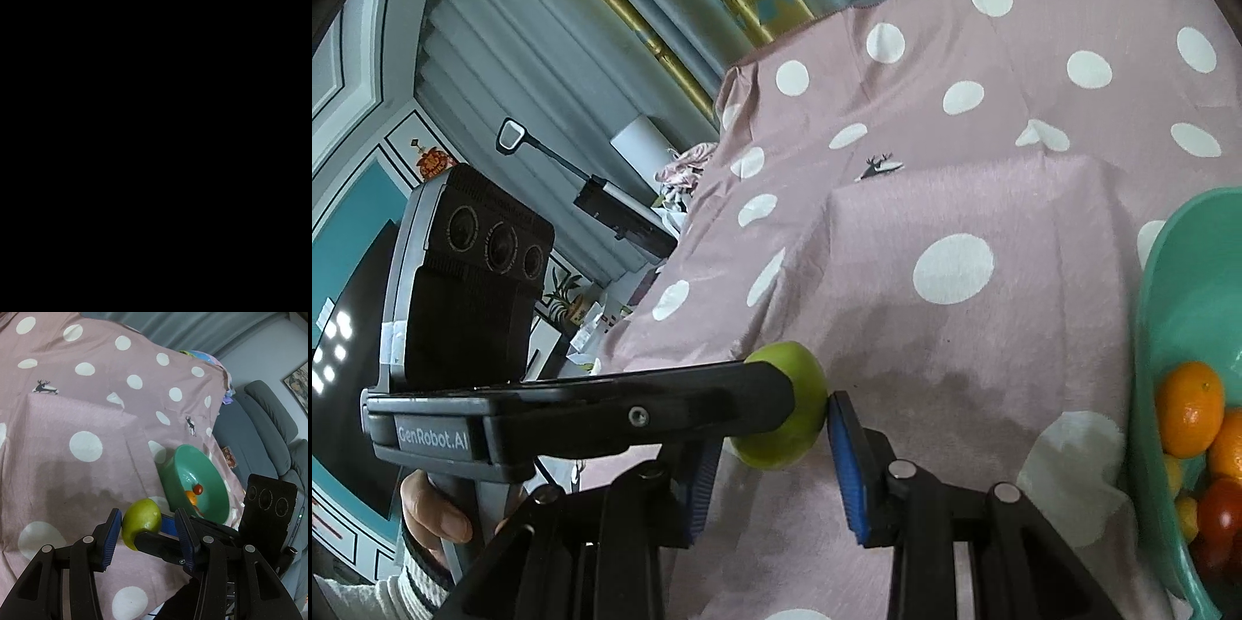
| true distance the green round fruit at pixel <142, 519> to the pink dotted tablecloth at pixel <55, 435> | 22.9 centimeters. |
| measured depth of the pink dotted tablecloth at pixel <55, 435> | 22.1 centimeters. |
| the green round fruit at pixel <142, 519> z distance from camera | 10.9 centimeters. |
